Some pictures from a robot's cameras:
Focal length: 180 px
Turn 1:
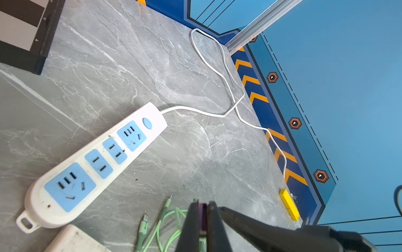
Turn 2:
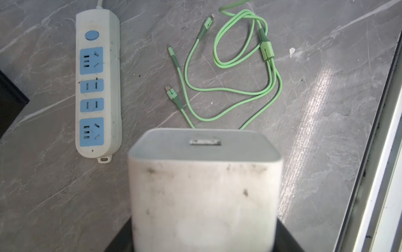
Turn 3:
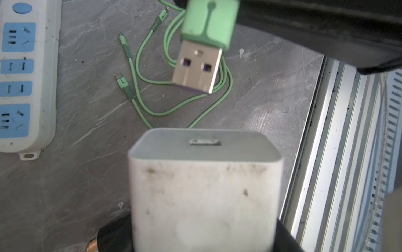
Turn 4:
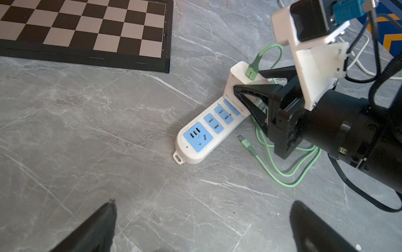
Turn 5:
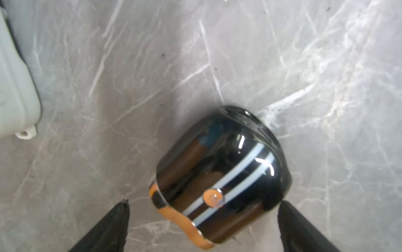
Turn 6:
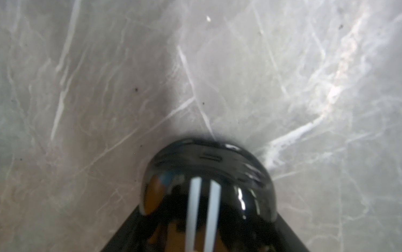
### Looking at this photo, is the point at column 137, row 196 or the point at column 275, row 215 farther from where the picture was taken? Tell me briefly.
The point at column 137, row 196.

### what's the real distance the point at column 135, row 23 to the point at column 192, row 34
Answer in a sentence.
I get 0.9 in.

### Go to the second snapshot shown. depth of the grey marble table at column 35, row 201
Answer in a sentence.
The depth is 11.0 in.

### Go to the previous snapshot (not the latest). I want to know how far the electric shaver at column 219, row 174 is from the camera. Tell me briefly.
About 3.3 in.

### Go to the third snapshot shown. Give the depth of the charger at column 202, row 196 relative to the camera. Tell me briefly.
About 2.4 in.

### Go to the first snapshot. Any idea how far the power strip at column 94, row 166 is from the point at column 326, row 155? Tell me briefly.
29.2 in

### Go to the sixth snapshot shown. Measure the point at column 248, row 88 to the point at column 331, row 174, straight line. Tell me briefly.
Looks like 2.1 in.

